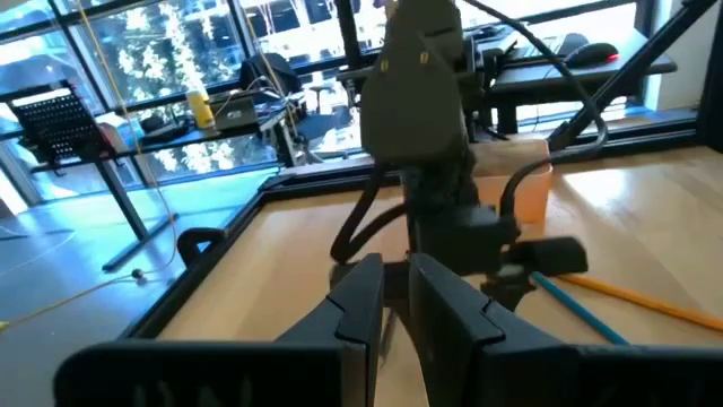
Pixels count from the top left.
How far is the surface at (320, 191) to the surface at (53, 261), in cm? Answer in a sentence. I'd say 324.9 cm.
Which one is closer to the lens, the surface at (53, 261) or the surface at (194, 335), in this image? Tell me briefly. The surface at (194, 335).
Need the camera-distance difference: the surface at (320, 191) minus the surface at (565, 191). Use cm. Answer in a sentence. The surface at (320, 191) is 17.0 cm farther back.
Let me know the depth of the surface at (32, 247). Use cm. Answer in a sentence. The surface at (32, 247) sits about 319.2 cm away.
